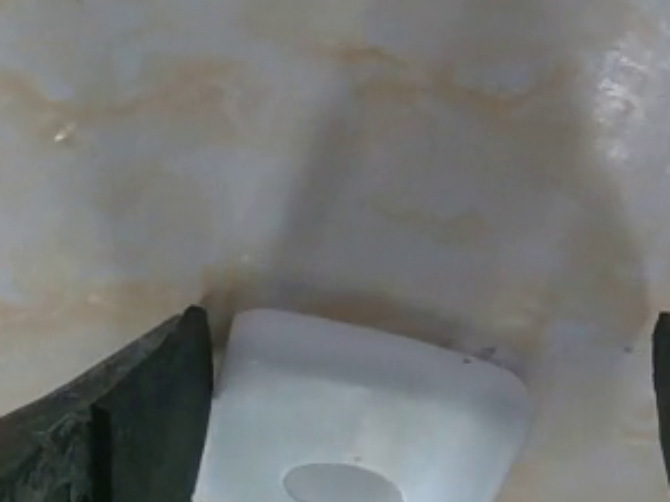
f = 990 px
depth to point x=455, y=366: 15.4 centimeters
real distance point x=455, y=366 to point x=607, y=494: 4.0 centimeters
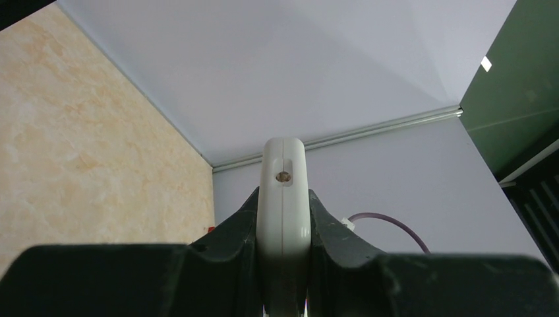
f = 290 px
depth to point x=335, y=66: 77.9 centimeters
real distance point x=370, y=220 to point x=434, y=146: 36.4 centimeters
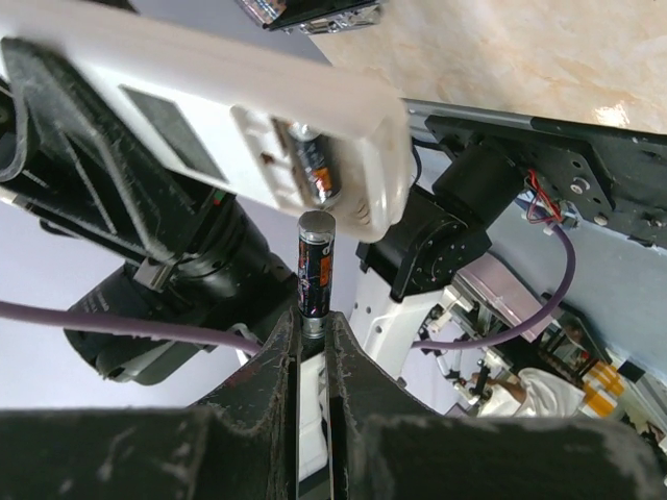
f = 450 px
depth to point x=18, y=92: 12.1 centimeters
real distance point x=18, y=92 to point x=60, y=336: 59.8 centimeters
